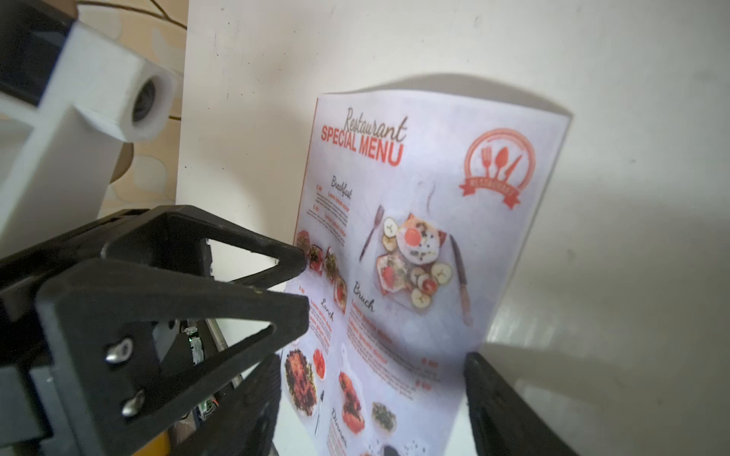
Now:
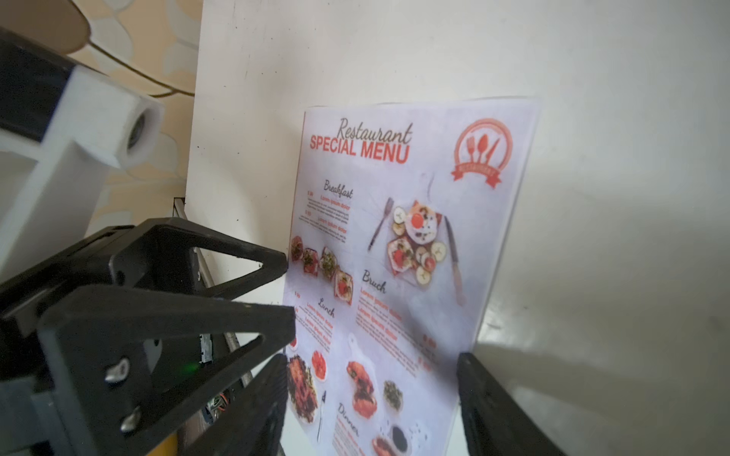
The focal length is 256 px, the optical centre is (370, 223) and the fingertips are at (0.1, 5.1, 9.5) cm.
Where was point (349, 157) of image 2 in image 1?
[351, 152]
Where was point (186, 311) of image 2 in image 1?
[193, 292]
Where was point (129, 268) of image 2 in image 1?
[130, 257]
